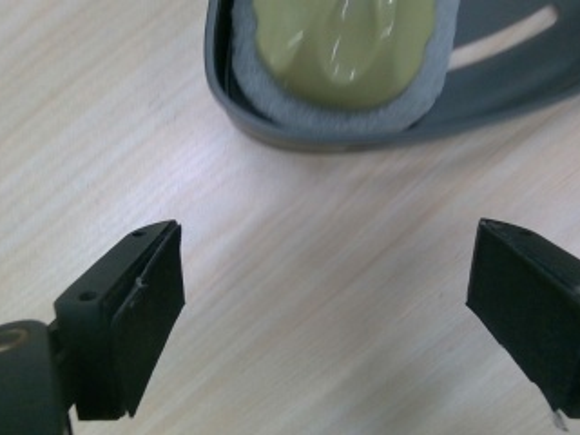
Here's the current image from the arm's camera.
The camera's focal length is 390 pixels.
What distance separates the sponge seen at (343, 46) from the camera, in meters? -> Somewhere near 0.121 meters.
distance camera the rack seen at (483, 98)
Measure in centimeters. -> Approximately 16.5 centimeters.
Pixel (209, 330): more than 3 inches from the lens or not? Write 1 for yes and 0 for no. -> 1
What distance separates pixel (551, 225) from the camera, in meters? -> 0.170 meters from the camera.
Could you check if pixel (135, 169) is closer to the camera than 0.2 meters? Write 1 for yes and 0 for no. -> 1
